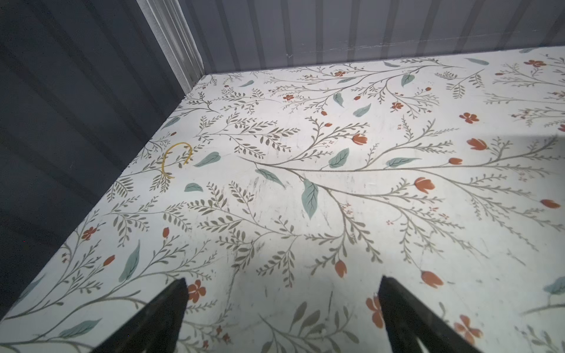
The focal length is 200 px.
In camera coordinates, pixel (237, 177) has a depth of 21 cm.
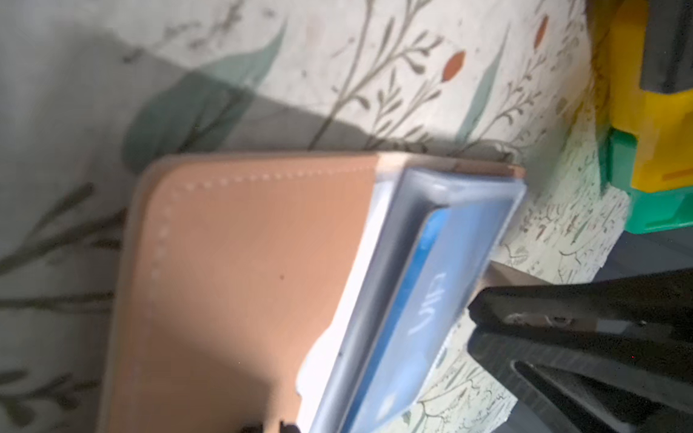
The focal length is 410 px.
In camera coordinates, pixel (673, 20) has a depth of 12 cm.
